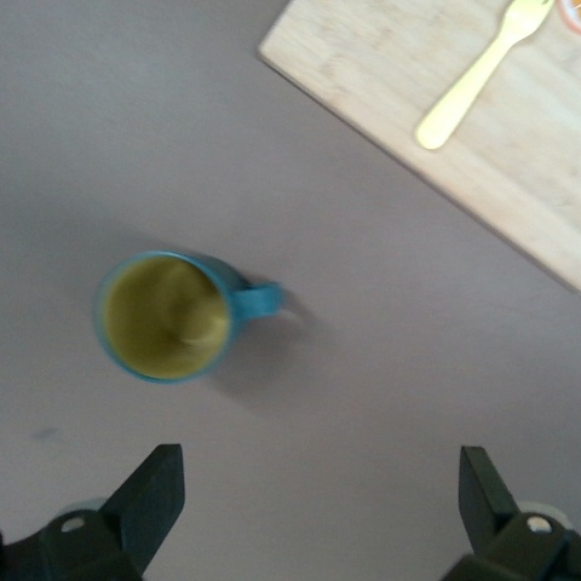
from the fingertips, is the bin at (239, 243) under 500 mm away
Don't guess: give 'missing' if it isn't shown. missing
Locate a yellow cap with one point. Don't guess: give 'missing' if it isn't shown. missing
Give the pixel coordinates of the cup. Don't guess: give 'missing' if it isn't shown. (168, 317)
